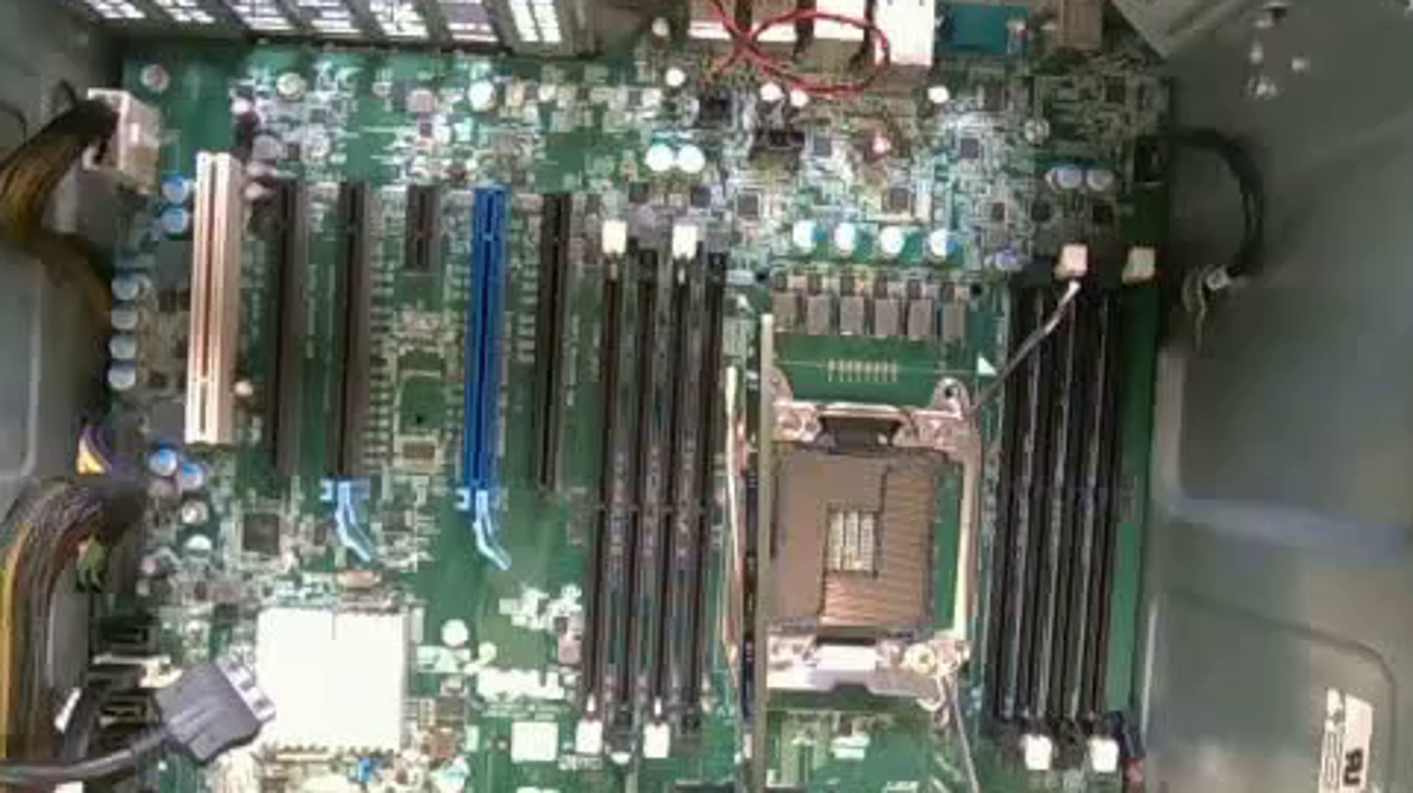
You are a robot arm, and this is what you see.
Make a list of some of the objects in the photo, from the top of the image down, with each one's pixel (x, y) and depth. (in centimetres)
yellow black cable bundle: [92, 456], 31.8 cm
metal CPU socket: [853, 527], 35.4 cm
black cable connector: [212, 709], 28.5 cm

